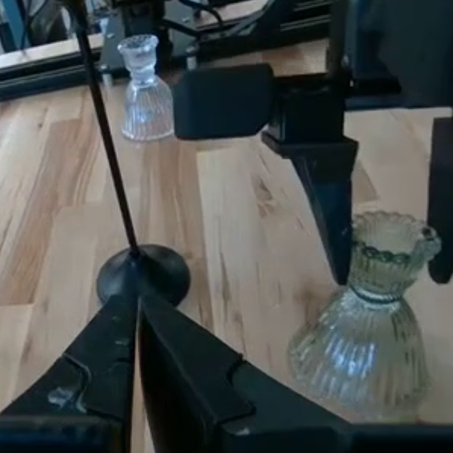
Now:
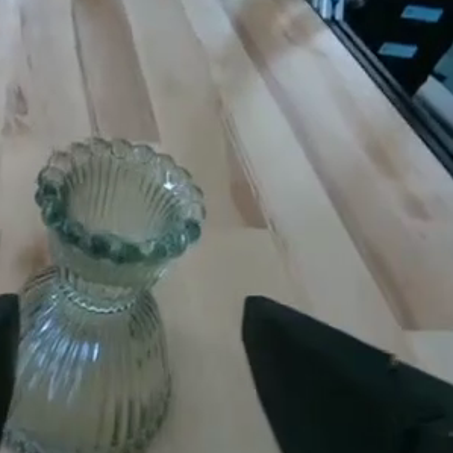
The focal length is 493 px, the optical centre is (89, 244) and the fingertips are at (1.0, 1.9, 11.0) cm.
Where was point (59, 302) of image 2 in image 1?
[343, 314]
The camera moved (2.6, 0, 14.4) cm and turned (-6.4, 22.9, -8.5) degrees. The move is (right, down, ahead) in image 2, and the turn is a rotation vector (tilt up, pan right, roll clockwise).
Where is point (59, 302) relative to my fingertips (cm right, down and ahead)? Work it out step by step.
Same point in image 1: (343, 314)
Lens distortion: small
Without the rotation = (343, 314) rotated by (6.4, -22.9, 8.5) degrees = (118, 272)
Shift in x = 118 − 59 = 59 px
Pixels from centre = 118 − 89 = 29 px
Depth = (focal length × move right − pixels from centre × move ahead) / shift = (493 × 2.6 − 29 × 14.4) / 59 = (1281.8 − 417.6) / 59 = 864.2 / 59 = 14.6 cm
Right of the camera = (x − centre x) × depth / focal length = (59 − 89) × 14.6 / 493 = -0.9 cm
Down from the camera = (y − centre y) × depth / focal length = (302 − 244) × 14.6 / 493 = 1.7 cm
From the fingertips = (right, down, depth) − fingertips = (-0.9, 1.7, 14.6) − (1.0, 1.9, 11.0) = (-1.9, -0.2, 3.6) cm
Is that point where the fingertips would close? no
